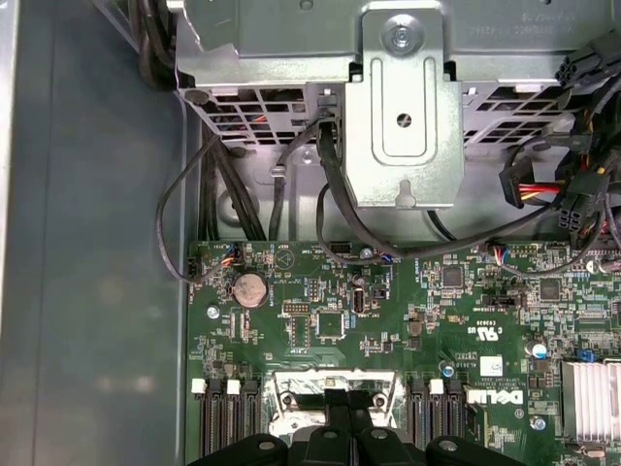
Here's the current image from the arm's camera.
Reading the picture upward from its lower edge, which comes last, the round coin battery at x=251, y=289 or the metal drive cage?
The metal drive cage.

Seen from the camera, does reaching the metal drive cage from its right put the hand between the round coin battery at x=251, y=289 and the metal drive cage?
No.

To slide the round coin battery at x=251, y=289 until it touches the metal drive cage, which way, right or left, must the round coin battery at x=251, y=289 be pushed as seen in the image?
Right.

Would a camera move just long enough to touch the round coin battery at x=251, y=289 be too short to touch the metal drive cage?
No.

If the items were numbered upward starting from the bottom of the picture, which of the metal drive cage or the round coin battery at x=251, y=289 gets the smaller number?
The round coin battery.

